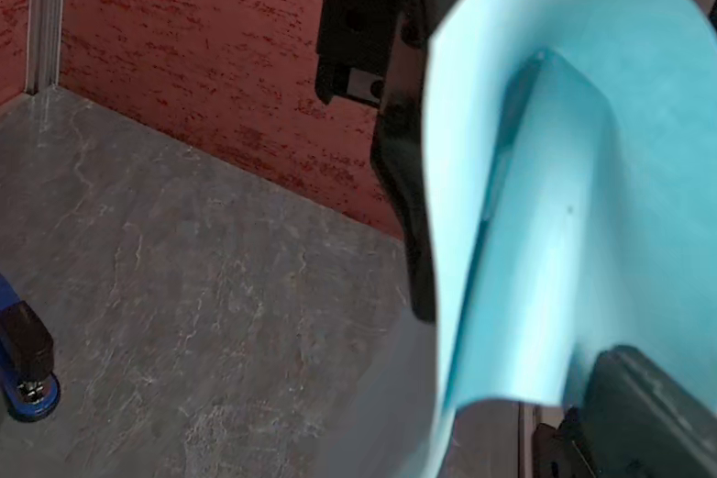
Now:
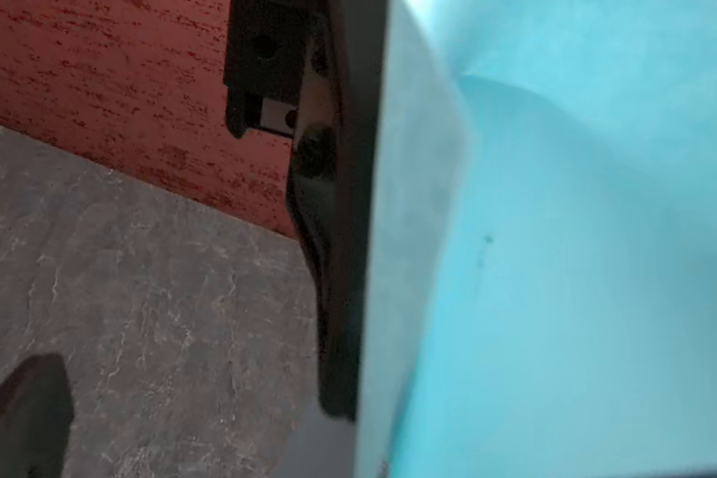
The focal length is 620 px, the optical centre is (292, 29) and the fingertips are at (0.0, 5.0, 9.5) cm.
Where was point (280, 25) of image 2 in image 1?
[372, 1]
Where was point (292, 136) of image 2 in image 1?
[377, 104]
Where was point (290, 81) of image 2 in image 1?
[379, 53]
